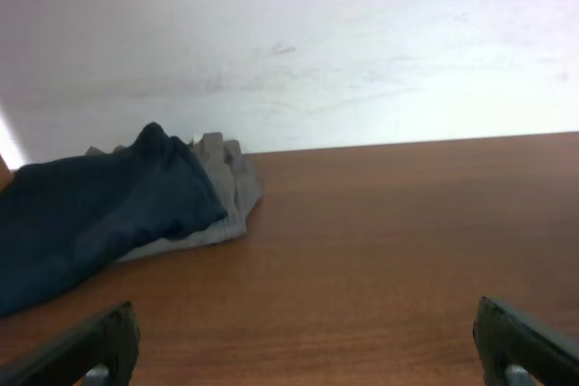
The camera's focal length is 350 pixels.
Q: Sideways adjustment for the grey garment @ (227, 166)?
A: 0.120 m to the left.
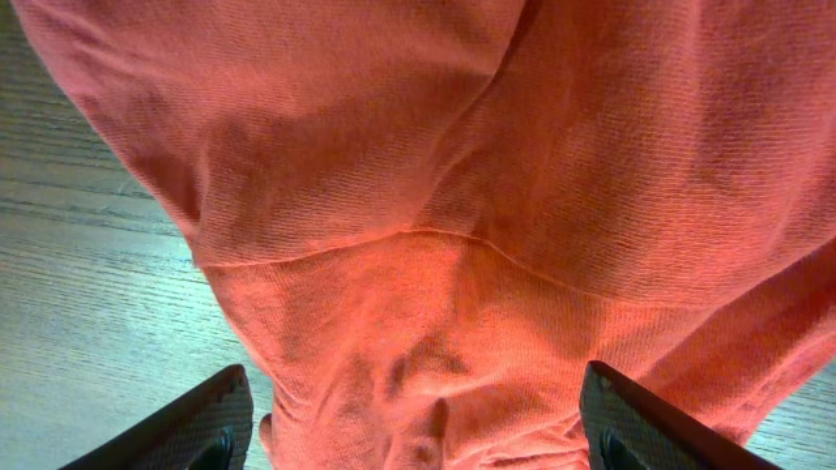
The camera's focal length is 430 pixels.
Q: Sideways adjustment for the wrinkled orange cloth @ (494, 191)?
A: 0.018 m to the right.
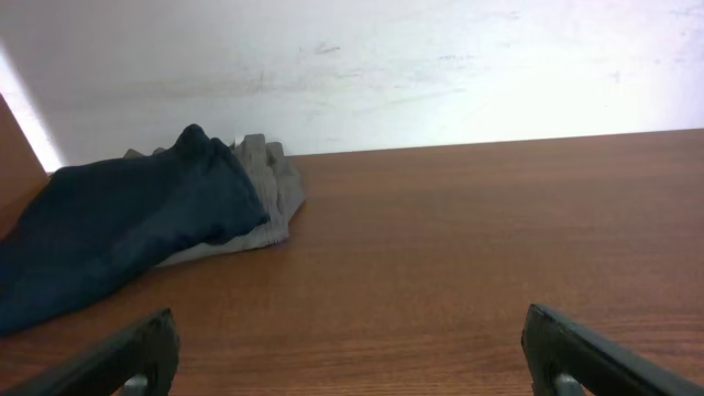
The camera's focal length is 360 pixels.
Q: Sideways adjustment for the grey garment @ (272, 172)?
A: 0.116 m to the left.
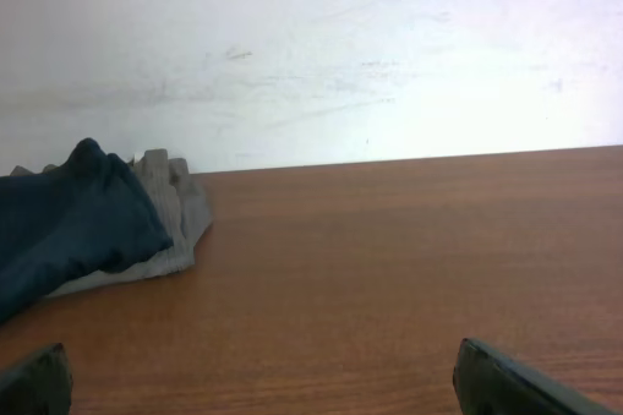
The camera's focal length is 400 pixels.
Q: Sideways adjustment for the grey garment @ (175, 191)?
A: 0.116 m to the left.
